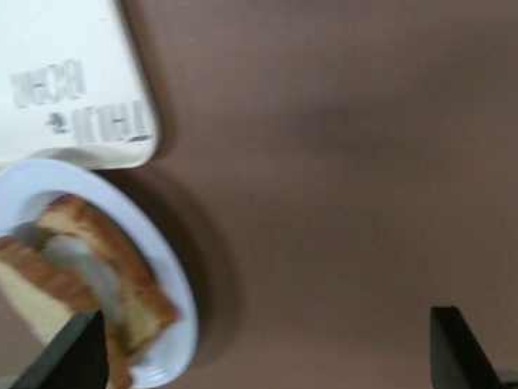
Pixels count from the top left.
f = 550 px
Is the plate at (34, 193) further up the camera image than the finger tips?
yes
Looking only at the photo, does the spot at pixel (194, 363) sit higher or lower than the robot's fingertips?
lower
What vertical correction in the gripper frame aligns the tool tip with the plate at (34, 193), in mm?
35 mm down
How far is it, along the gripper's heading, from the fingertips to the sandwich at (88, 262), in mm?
250 mm
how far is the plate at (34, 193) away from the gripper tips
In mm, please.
348 mm
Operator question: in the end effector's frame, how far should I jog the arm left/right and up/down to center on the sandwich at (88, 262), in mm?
154 mm to the left, 82 mm down
